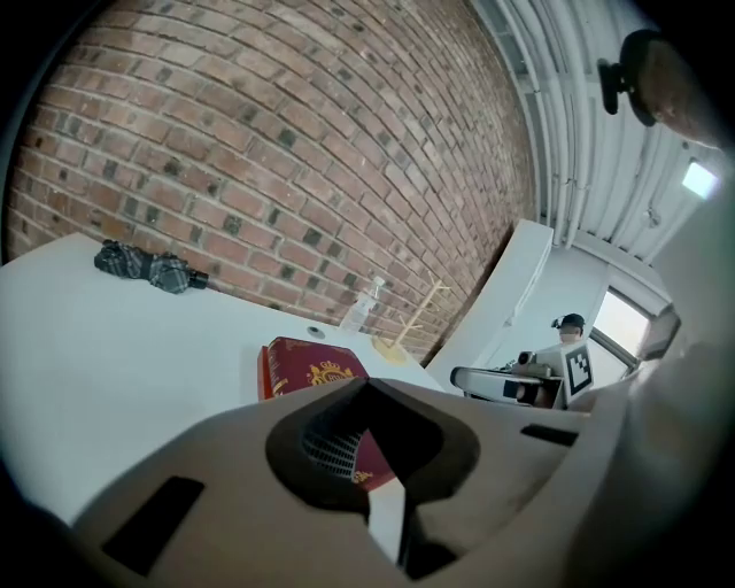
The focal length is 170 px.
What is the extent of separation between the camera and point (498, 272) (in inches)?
39.52

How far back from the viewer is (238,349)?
27.0 cm

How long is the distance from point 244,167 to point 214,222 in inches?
5.44

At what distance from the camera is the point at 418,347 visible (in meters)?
1.088

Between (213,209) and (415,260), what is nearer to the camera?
(213,209)

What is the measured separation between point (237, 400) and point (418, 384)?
20.74 inches

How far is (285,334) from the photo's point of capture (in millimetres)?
394

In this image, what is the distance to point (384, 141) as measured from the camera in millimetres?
393

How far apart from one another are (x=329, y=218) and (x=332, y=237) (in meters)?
0.052

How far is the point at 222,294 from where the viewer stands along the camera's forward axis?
1.198 ft

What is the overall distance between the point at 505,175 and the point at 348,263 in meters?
1.116

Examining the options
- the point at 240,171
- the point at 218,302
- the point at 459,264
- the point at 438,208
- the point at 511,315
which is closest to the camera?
the point at 240,171

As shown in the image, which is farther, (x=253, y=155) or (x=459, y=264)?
(x=459, y=264)

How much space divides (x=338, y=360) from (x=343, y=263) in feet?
1.051

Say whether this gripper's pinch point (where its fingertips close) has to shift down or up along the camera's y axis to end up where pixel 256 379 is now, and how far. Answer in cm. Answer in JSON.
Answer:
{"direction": "down", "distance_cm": 8.6}

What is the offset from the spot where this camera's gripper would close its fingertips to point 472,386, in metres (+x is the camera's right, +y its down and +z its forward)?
(0.117, 0.052, 0.059)

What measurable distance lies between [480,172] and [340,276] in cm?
82.3

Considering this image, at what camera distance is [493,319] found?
3.136 feet

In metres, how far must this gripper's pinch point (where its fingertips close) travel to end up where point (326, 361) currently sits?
0.177

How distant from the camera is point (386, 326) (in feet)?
2.595

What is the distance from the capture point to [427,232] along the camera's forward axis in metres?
0.641

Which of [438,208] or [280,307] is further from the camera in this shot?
[438,208]

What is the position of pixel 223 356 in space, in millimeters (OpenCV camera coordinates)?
(-239, 103, 236)

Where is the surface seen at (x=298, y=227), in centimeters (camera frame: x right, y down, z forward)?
(-17.0, -17.3, 40.7)

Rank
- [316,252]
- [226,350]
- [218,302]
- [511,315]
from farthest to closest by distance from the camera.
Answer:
[511,315] > [316,252] > [218,302] > [226,350]

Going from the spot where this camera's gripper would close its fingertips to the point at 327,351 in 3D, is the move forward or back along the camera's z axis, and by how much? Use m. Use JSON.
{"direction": "forward", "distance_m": 0.177}

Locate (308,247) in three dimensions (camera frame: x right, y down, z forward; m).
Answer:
(-0.153, -0.131, 0.446)
